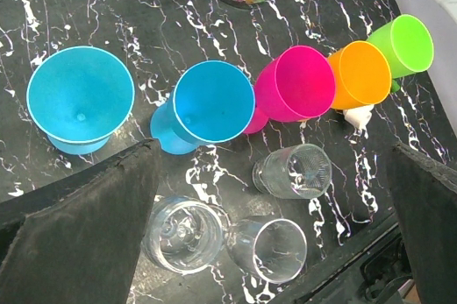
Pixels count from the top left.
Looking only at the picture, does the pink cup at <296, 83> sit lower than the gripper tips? No
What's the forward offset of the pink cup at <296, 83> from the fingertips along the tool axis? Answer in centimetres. 25.2 cm
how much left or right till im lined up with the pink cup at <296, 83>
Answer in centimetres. Right: 2.6 cm
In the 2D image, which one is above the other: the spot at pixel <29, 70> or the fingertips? The spot at pixel <29, 70>
